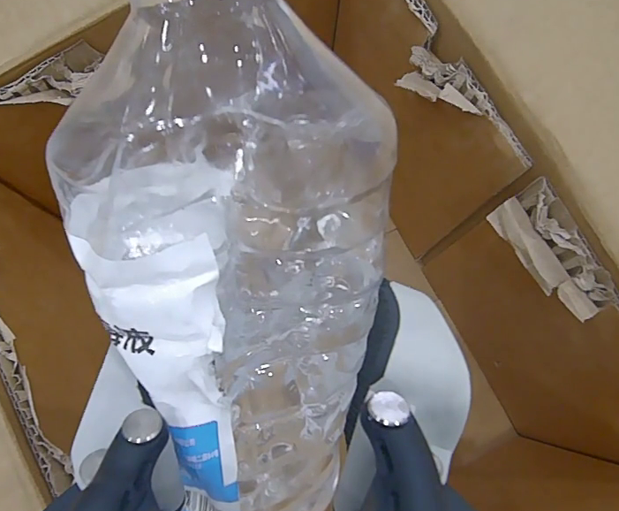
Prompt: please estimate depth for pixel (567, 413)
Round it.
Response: about 24 centimeters

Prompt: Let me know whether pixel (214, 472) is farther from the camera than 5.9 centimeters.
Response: yes

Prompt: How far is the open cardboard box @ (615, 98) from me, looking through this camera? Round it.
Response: about 18 centimeters

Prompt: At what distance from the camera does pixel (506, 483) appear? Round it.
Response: about 25 centimeters

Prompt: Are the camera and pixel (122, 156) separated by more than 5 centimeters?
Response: yes

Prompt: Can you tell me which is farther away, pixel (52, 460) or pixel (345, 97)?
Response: pixel (52, 460)

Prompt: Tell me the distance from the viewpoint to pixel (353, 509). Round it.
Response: about 8 centimeters

